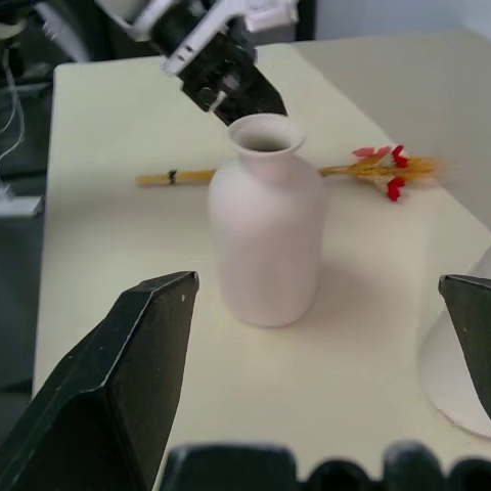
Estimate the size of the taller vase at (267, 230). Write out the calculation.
Physical size: about 14.5 cm
Edges: (267, 115), (267, 325)
Size in pixels = 325 - 115 = 210 px
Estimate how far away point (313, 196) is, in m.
0.245
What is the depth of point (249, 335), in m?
0.297
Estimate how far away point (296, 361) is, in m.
0.284
